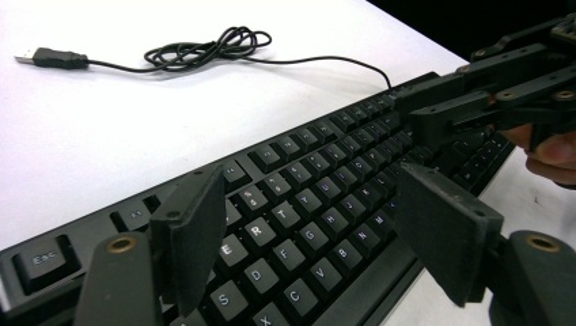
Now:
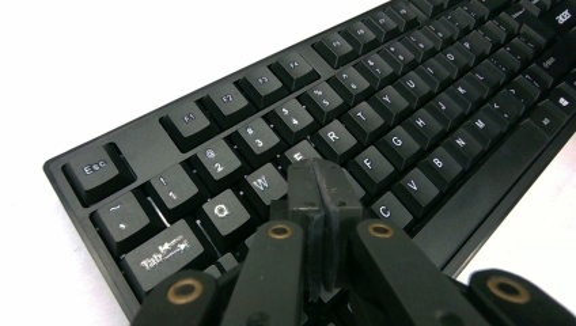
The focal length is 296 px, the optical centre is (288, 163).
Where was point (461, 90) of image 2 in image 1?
[365, 192]
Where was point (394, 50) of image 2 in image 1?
[314, 160]
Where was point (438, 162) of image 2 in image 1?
[342, 252]
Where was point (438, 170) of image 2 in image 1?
[342, 259]
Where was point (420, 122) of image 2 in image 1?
[330, 219]
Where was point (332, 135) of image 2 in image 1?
[255, 229]
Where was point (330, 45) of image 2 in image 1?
[262, 155]
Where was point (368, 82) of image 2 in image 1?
[290, 185]
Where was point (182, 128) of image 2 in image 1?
[129, 223]
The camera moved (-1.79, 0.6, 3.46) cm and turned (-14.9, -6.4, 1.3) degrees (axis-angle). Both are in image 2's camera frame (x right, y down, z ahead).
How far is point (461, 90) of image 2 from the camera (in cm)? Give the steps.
In image 1: (365, 192)
Lens distortion: small
Corrected for the turn = (365, 192) rotated by (14.9, 6.4, -1.3) degrees = (402, 112)
Disparity in x = 402 - 461 = -59 px
Pixels from centre = 402 - 288 = 114 px
Depth = (focal length · move right - pixels from centre · move ahead) / disparity = (296 · (-1.79) - 114 · 3.46) / (-59) = (-529.84 - 394.44) / (-59) = -924.28 / (-59) = 15.7 cm
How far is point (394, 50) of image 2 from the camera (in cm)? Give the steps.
In image 1: (314, 160)
Lens distortion: small
Corrected for the turn = (314, 160) rotated by (14.9, 6.4, -1.3) degrees = (349, 79)
Disparity in x = 349 - 394 = -45 px
Pixels from centre = 349 - 288 = 61 px
Depth = (focal length · move right - pixels from centre · move ahead) / disparity = (296 · (-1.79) - 61 · 3.46) / (-45) = (-529.84 - 211.06) / (-45) = -740.9 / (-45) = 16.5 cm
